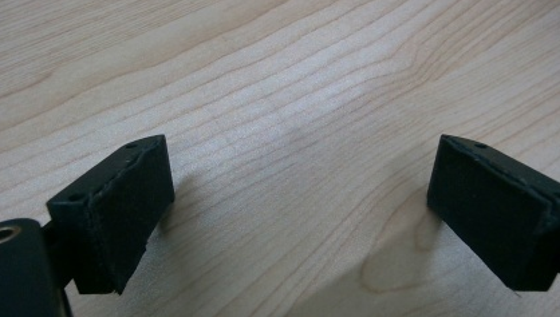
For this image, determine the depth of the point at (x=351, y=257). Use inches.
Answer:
3.6
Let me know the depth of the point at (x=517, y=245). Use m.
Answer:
0.061
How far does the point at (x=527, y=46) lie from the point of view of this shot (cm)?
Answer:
12.5
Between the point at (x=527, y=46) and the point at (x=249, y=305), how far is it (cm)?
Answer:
15.4
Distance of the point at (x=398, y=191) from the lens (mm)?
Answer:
100
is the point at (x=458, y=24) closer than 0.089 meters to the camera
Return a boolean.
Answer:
false
